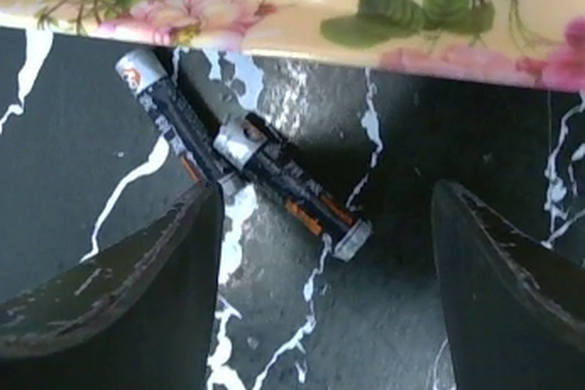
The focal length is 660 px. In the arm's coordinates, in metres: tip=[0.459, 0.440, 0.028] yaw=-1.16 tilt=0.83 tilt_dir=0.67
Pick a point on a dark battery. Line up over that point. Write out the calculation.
Dark battery: pixel (247, 140)
Going straight down, the gripper lands at: (341, 192)
Error right in the image: about -0.021 m
Error up in the image: about 0.011 m
Image right, in the arm's axes = (cos(yaw), sin(yaw)) = (cos(-1.16), sin(-1.16)) = (0.399, -0.917)
Image up, in the arm's axes = (-sin(yaw), cos(yaw)) = (0.917, 0.399)
Move = error right * image right + error up * image up = -0.021 * (0.399, -0.917) + 0.011 * (0.917, 0.399) = (0.002, 0.024) m
New position = tip + move = (0.459, 0.440) + (0.002, 0.024) = (0.461, 0.464) m
Length of the move = sqrt(0.002^2 + 0.024^2) = 0.024 m
Lined up before the move (within 0.02 m)? 0.024 >= 0.02, so no
